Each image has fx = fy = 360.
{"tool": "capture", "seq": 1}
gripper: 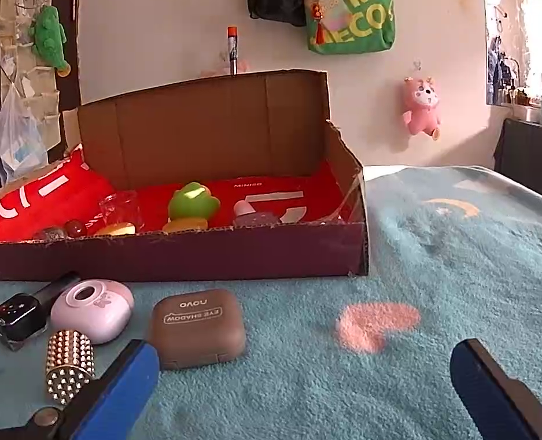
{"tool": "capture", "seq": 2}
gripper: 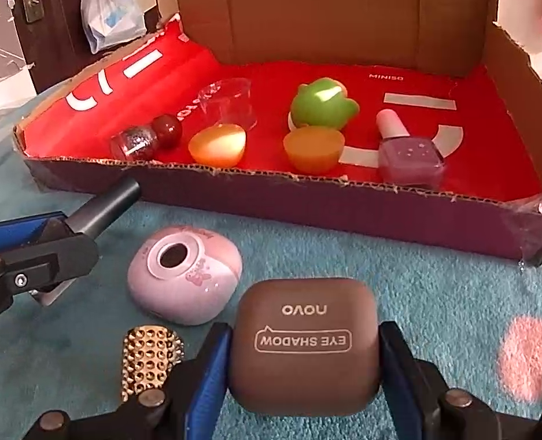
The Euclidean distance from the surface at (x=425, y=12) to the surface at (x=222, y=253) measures 31.0 centimetres.
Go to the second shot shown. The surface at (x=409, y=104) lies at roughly 28.0 centimetres from the camera.
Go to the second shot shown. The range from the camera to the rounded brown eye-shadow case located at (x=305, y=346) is 10.1 centimetres.
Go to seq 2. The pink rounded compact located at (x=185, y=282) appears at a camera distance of 14.0 centimetres.
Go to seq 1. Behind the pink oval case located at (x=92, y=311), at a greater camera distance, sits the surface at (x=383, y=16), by 87.5 centimetres.
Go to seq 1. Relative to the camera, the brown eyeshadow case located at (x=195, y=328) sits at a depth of 16.0 centimetres.
